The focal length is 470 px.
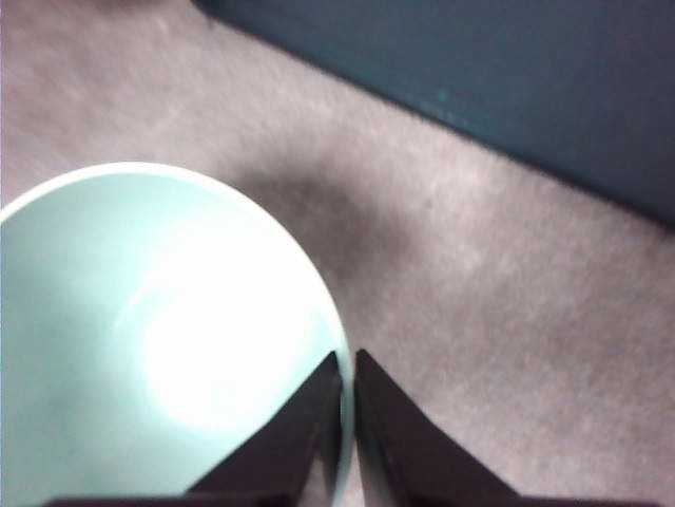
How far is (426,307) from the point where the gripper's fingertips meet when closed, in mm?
54

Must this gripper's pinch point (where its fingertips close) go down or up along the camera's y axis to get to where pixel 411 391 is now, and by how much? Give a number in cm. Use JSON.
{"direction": "down", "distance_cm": 1.9}

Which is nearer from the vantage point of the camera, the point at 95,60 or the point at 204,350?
the point at 204,350

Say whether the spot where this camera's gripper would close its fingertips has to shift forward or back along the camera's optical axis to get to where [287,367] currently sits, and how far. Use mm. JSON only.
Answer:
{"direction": "forward", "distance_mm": 41}

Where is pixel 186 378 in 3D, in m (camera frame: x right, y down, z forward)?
(-0.057, 0.045, 0.170)

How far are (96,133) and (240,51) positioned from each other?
0.227ft

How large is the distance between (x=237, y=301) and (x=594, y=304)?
122 mm

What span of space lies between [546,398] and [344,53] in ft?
0.471

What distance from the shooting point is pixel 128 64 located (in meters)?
0.201

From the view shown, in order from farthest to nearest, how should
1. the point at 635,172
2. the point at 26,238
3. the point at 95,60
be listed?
the point at 95,60, the point at 635,172, the point at 26,238

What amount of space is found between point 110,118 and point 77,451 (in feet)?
0.420

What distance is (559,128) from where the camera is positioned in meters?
0.166

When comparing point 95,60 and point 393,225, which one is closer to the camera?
point 393,225

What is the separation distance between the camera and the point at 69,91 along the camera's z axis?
0.666 ft

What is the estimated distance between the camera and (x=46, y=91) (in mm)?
205

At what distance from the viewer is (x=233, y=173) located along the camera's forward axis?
0.187 meters

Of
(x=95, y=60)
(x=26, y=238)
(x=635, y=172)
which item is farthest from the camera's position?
(x=95, y=60)

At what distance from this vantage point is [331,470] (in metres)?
0.100

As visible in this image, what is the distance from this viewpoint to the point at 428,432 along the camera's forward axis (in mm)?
82

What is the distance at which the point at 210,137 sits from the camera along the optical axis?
190 mm

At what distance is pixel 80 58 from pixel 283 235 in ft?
0.508

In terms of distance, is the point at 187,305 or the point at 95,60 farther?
the point at 95,60

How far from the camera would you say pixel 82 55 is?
205 millimetres

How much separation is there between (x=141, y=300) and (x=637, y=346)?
0.556 feet

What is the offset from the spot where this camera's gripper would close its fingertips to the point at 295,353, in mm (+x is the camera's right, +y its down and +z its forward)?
(-18, 5, 39)

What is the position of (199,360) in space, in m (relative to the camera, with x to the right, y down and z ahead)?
(-0.052, 0.039, 0.170)

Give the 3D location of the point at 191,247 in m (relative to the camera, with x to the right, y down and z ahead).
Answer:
(-0.052, -0.001, 0.160)
